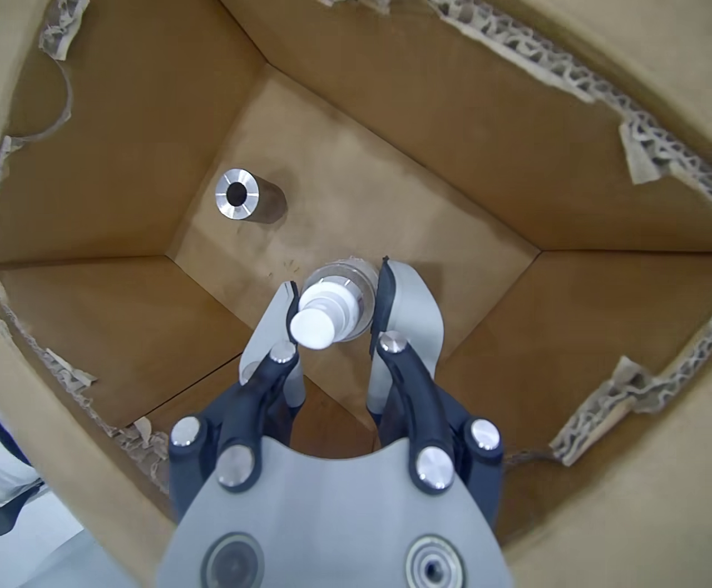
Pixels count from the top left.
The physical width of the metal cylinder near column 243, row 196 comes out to 3.3 centimetres.
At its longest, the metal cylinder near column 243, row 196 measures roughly 5.7 centimetres.
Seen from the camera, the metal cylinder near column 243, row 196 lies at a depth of 20.8 centimetres.
